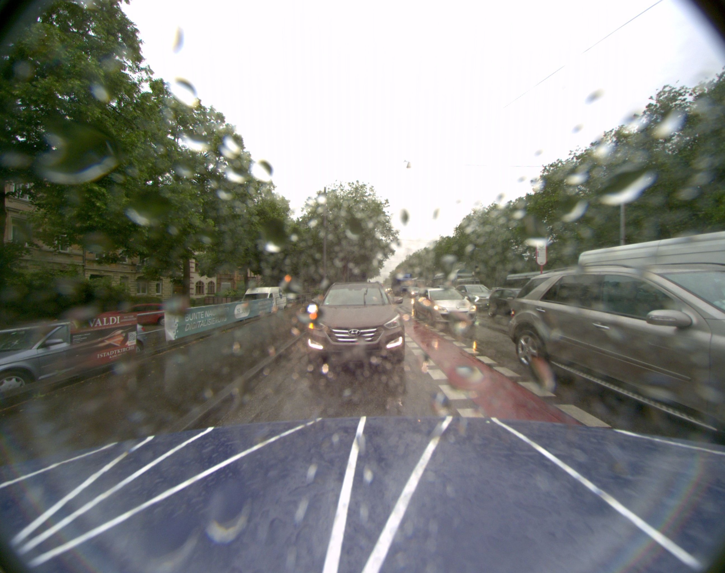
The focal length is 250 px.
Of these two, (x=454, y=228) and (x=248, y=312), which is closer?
(x=248, y=312)

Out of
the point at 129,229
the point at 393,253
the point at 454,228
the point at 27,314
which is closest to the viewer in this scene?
the point at 129,229

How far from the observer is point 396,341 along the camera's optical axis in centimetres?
450

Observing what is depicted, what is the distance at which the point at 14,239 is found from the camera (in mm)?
8758

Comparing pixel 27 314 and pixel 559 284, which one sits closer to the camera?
pixel 559 284

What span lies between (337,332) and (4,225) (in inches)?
551

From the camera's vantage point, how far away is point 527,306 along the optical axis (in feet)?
15.0

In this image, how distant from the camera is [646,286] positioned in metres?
2.84

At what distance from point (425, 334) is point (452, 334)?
1.07 metres

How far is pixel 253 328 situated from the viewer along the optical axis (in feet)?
31.6

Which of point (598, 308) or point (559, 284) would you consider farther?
point (559, 284)

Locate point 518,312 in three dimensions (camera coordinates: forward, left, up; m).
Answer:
(4.85, -2.94, -0.44)

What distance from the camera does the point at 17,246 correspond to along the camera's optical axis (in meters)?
9.14

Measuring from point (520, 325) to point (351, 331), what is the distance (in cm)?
305

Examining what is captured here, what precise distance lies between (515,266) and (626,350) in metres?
67.5

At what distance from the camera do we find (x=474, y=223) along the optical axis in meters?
62.4

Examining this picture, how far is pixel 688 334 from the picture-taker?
2.27m

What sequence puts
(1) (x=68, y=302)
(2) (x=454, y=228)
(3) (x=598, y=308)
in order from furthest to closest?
(2) (x=454, y=228) → (1) (x=68, y=302) → (3) (x=598, y=308)

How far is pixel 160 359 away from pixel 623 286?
26.6 ft

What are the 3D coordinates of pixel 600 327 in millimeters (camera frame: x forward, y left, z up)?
(3112, -2895, -463)

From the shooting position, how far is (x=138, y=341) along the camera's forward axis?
16.9 ft

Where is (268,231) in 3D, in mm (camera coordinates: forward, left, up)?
(29422, 11031, 6694)

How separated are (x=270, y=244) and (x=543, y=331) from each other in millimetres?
28384
